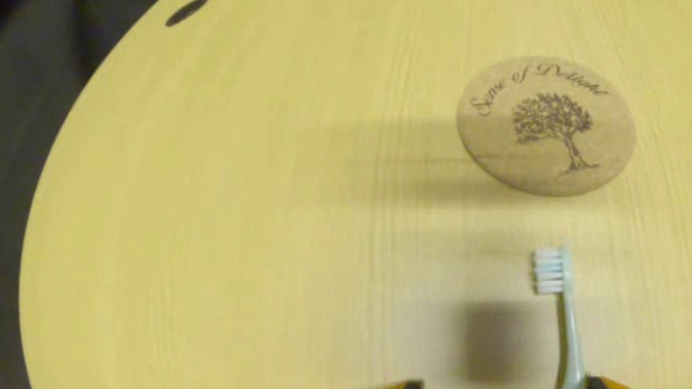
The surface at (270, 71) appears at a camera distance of 0.28 metres.
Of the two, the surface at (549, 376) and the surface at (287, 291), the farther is the surface at (287, 291).
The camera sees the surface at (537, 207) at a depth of 0.17 metres.
